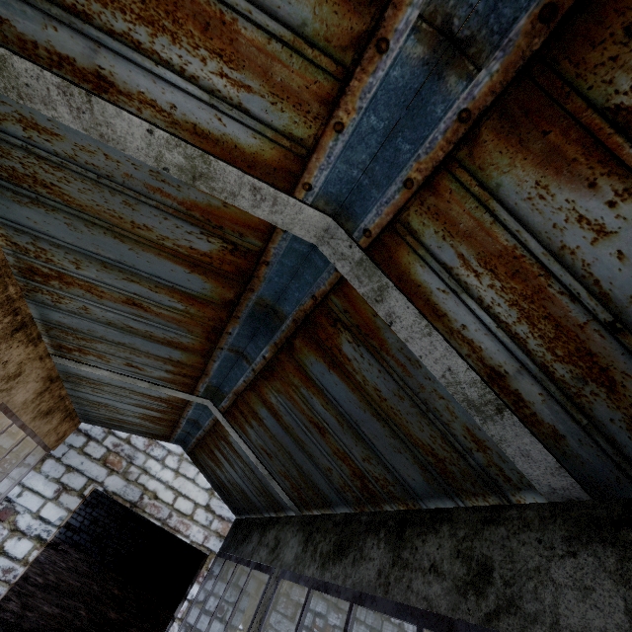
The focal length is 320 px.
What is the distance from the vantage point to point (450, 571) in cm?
181

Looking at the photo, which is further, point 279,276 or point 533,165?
point 279,276

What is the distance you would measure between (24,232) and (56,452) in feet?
17.4

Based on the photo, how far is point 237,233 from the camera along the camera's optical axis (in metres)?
1.81

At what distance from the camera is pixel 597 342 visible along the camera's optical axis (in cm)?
117

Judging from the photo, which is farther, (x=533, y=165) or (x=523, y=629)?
(x=523, y=629)

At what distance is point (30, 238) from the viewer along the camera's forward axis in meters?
2.06

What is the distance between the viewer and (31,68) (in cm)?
125

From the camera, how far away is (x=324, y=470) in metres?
2.99

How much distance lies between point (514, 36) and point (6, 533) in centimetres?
777

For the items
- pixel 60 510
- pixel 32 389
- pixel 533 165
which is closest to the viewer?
pixel 533 165

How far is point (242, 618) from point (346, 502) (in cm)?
463

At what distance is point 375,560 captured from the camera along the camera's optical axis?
2.36 m

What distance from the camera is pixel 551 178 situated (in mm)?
1044

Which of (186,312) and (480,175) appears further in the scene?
(186,312)

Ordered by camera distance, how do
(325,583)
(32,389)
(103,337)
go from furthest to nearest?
(32,389) > (103,337) > (325,583)

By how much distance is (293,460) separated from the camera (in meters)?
3.32

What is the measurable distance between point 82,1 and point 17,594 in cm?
1129

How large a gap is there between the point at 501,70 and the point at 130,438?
7.31m

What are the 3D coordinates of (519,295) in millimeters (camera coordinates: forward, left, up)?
(1265, -816, 81)

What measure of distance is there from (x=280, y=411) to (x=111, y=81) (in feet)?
8.44

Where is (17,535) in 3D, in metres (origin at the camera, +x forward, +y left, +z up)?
(4.85, 4.59, -3.37)

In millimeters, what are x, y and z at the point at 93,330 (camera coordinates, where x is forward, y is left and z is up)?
(2951, 2080, -134)
